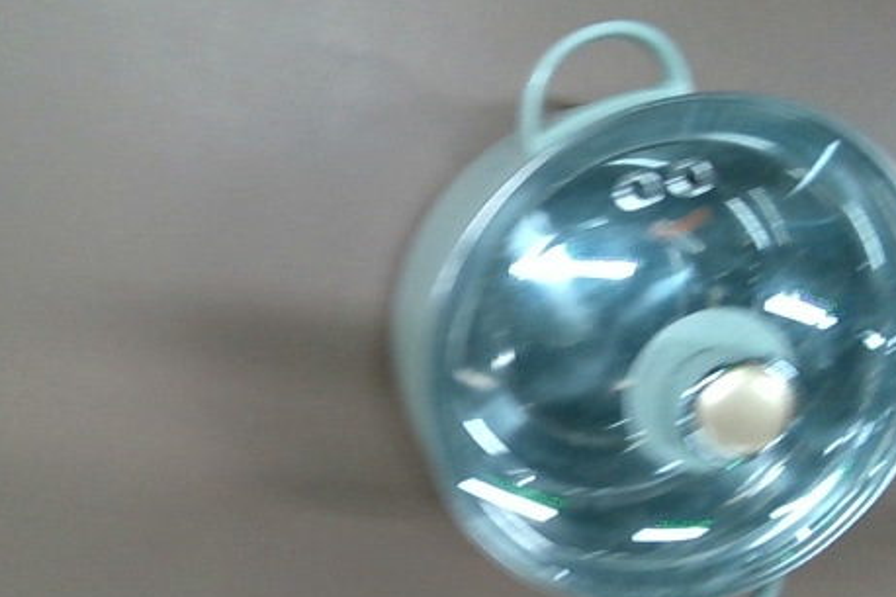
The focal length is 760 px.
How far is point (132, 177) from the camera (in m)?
0.434
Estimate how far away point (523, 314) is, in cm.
39.1
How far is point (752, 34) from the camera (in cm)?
42.5
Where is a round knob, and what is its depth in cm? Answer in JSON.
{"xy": [746, 404], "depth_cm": 28.8}
